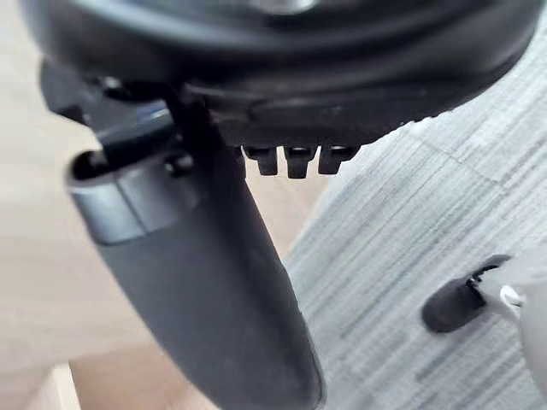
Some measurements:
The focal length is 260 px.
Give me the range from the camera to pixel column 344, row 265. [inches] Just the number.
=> 24.7
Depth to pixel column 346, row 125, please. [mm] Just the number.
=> 66
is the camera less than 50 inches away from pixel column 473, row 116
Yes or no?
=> Yes.
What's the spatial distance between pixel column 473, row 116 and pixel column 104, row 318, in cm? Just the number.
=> 77.2
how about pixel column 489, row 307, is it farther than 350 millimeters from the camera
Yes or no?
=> Yes.
